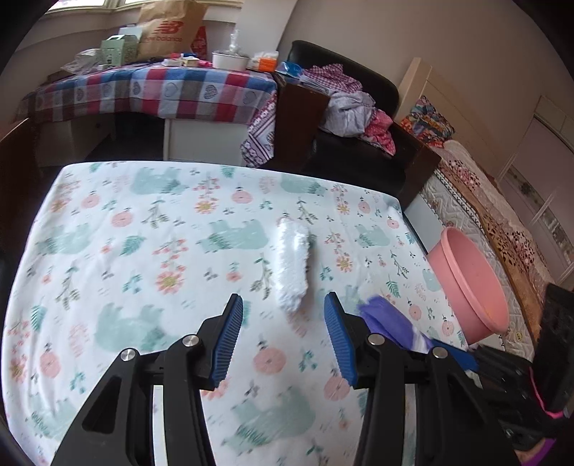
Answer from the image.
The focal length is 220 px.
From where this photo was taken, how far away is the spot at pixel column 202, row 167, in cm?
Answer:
Roughly 24.1 cm
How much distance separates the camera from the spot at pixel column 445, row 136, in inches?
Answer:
Roughly 46.9 in
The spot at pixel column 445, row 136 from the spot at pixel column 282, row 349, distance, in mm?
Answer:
Roughly 1821 mm
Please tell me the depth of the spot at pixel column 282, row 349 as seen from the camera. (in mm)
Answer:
Roughly 156 mm
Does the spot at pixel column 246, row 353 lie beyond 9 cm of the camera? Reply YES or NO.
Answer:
YES
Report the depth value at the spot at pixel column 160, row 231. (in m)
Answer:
Roughly 0.184 m
